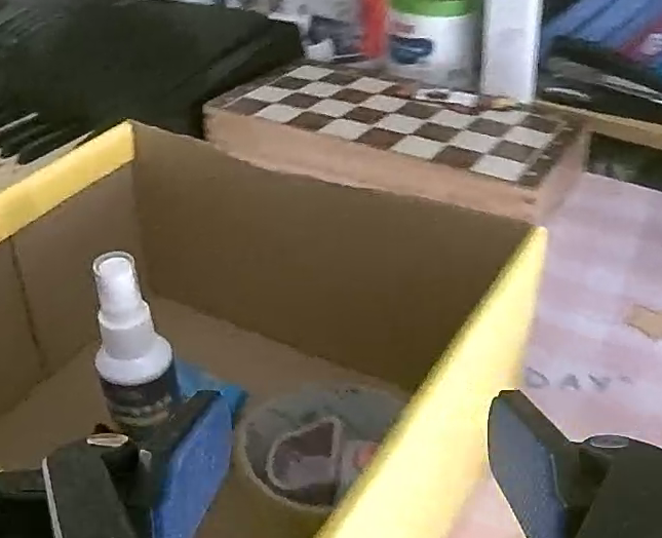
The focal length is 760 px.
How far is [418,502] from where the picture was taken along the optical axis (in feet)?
0.85

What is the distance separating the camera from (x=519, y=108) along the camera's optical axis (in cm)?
61.2

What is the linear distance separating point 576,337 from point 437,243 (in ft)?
0.48

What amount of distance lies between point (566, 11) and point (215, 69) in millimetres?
327

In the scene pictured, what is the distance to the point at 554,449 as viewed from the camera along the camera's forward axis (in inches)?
3.88

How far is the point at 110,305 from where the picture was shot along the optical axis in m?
0.30

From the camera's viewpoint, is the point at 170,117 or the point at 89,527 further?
the point at 170,117

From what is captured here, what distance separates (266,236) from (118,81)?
36.4 cm

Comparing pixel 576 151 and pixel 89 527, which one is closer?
pixel 89 527

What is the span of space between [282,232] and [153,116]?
0.29 metres

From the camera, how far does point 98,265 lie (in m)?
0.29

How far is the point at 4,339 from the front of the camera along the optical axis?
1.228 feet

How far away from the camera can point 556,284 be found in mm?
488

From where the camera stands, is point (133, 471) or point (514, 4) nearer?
point (133, 471)

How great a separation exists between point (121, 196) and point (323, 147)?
19.3 centimetres

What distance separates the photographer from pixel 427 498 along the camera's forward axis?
0.27 meters

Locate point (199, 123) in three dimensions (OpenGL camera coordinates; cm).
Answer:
(-11.4, 12.4, -64.7)

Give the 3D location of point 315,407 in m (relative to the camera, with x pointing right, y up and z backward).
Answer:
(-0.007, -0.061, -0.339)

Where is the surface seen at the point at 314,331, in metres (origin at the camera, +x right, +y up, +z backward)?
(-0.009, -0.034, -0.419)

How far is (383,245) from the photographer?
14.32 inches

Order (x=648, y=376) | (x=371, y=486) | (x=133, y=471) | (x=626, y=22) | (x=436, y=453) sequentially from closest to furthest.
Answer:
1. (x=133, y=471)
2. (x=371, y=486)
3. (x=436, y=453)
4. (x=648, y=376)
5. (x=626, y=22)

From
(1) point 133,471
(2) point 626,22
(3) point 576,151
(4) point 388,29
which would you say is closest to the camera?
(1) point 133,471

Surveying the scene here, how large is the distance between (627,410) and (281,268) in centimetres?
20.2
